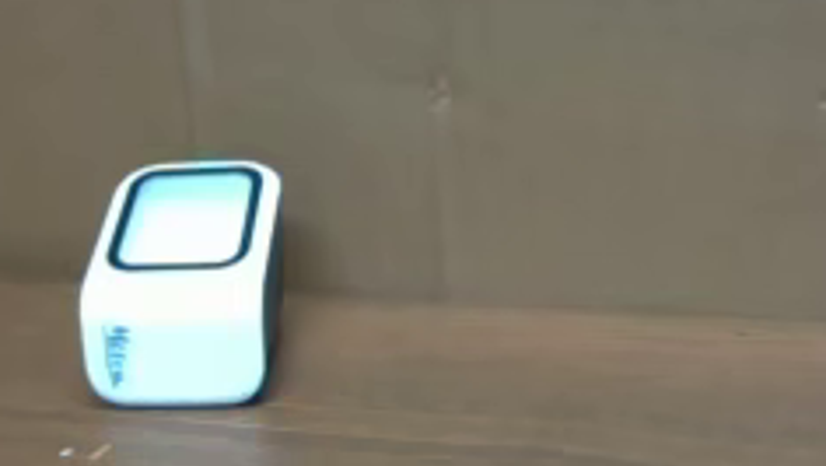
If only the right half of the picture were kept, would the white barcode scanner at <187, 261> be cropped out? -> yes
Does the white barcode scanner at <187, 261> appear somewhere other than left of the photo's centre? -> no
